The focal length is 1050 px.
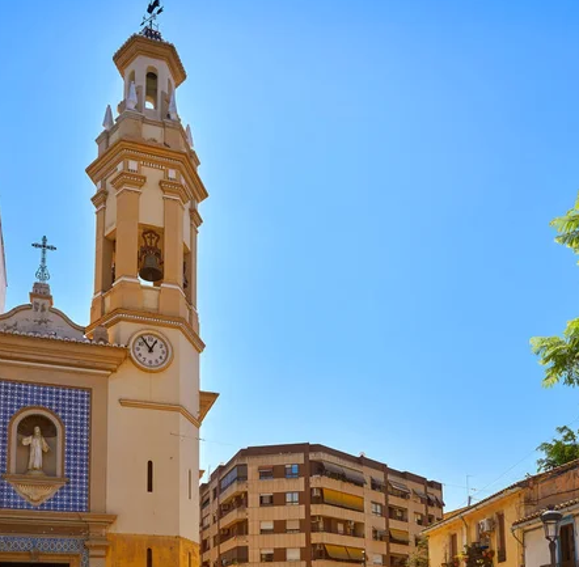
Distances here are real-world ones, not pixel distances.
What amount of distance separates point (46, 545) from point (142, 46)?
1532 cm

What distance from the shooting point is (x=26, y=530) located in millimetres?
25986

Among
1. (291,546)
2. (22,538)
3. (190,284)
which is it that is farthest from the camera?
(291,546)

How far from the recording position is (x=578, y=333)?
16400 mm

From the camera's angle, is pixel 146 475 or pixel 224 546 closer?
pixel 146 475

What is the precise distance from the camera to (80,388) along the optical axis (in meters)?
27.8

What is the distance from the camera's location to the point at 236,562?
70086 mm

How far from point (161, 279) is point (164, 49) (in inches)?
303

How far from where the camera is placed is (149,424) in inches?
1124

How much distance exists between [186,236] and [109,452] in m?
7.39

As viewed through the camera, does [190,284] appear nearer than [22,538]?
No

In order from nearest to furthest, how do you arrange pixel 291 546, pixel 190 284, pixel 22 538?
pixel 22 538, pixel 190 284, pixel 291 546

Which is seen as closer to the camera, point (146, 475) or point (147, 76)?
point (146, 475)

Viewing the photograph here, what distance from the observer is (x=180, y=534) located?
2799cm

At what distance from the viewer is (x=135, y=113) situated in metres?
31.6

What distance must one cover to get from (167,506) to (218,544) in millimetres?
48203

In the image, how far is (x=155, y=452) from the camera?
28299 millimetres

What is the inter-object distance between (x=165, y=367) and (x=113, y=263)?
12.5ft

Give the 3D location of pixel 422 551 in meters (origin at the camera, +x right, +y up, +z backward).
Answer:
(7.31, -14.77, -58.64)

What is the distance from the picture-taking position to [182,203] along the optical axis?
3150 centimetres

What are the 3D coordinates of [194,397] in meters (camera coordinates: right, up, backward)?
(-2.75, -3.29, -30.53)

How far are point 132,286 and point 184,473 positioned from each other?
5370 mm

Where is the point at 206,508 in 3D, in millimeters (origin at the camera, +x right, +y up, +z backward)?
(-6264, -16935, -79685)
